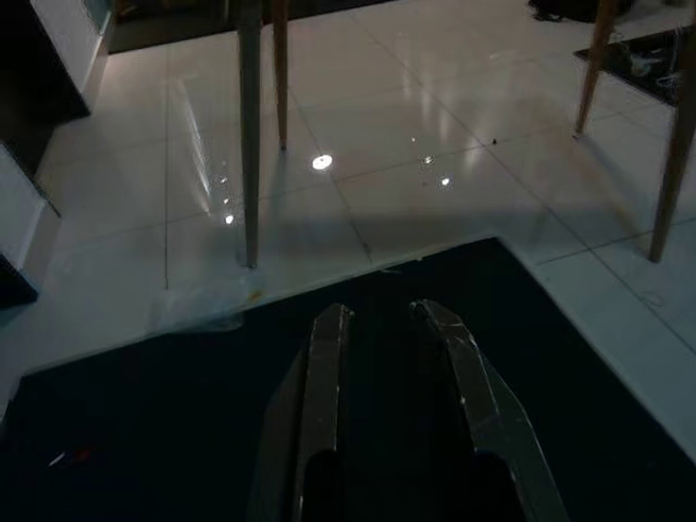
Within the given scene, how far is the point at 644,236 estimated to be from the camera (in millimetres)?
1146

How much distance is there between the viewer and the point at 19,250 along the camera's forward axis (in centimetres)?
109.2

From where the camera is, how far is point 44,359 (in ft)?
3.263

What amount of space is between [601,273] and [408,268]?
46.9 centimetres

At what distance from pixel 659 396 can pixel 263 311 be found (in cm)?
84.3

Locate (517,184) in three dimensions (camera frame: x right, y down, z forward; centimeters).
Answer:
(49.2, -23.5, 131.9)

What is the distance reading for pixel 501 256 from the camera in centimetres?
112.6

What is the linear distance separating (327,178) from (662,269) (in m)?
0.936

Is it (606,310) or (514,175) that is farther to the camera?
(514,175)

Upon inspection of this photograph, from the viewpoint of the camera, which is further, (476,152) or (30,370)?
(476,152)

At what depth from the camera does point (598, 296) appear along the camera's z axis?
1.027 meters

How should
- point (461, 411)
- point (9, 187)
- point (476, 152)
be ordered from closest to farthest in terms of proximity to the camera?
1. point (461, 411)
2. point (9, 187)
3. point (476, 152)

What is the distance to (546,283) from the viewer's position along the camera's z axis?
105.9 centimetres

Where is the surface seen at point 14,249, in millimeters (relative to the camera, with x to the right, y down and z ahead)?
(-828, -33, 1079)

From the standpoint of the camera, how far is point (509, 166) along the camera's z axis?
1380 mm

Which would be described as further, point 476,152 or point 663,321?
point 476,152

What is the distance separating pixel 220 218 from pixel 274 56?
496mm

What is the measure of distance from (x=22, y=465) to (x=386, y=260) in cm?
86.8

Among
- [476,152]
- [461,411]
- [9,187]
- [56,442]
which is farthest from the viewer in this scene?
[476,152]

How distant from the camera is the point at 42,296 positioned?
1123 mm

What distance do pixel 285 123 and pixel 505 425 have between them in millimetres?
1494

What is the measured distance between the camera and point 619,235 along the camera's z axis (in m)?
1.154

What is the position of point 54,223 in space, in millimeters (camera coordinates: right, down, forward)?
(-865, -115, 1280)
